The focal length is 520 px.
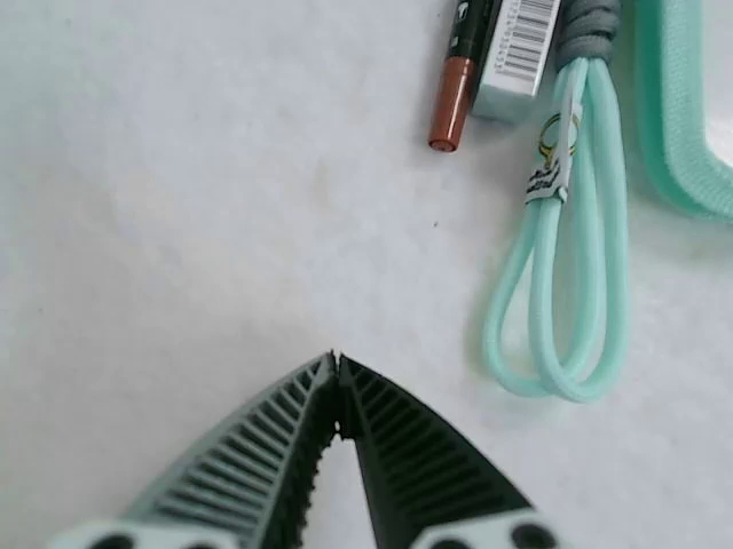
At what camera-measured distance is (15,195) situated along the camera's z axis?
168 mm

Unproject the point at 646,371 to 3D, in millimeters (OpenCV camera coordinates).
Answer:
(80, 27, 148)

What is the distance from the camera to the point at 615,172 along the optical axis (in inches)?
5.83

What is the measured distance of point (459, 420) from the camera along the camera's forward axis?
5.97 inches

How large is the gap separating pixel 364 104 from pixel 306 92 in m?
0.02

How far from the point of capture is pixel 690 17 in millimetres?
144

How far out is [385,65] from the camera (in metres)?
0.17

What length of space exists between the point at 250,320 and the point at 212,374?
2.0 cm

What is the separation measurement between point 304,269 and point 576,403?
3.52 inches

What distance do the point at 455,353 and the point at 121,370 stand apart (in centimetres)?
10.2

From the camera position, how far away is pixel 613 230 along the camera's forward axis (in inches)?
5.93

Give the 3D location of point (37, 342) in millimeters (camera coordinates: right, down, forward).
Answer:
(-103, 20, 162)

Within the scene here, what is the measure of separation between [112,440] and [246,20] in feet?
0.46

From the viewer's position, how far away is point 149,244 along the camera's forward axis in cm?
16.4

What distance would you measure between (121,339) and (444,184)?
11.1 cm

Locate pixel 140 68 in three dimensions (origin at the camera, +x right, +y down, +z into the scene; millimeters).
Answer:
(-75, -70, 173)

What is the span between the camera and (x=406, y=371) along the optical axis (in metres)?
0.15

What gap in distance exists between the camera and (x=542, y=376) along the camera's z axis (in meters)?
0.14
